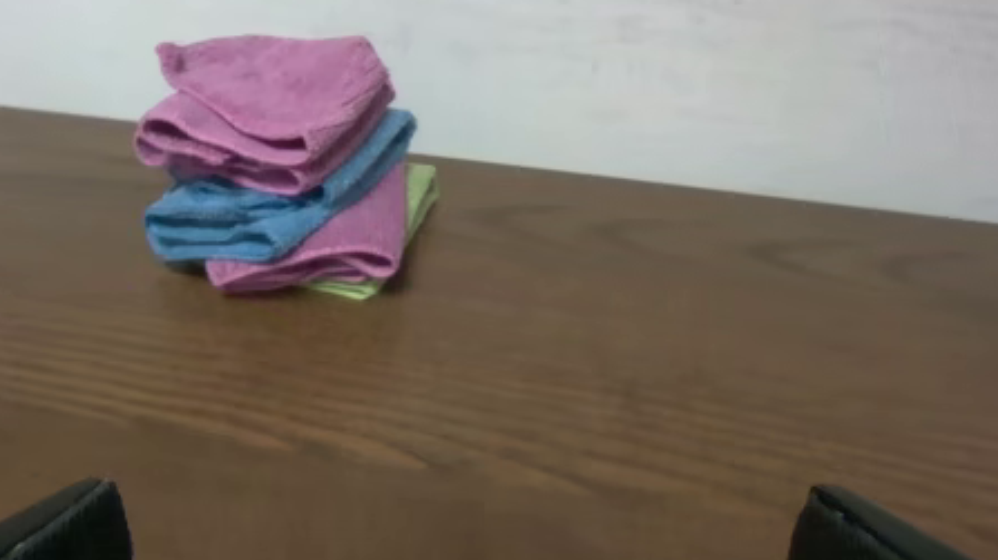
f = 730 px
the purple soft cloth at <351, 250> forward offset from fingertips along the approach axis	299 millimeters
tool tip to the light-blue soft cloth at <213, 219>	343 millimeters
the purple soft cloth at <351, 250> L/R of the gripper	Left
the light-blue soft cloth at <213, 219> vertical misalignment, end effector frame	Down by 84 millimeters
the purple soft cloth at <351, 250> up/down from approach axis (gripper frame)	Down by 101 millimeters
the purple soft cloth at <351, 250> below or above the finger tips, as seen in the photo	Above
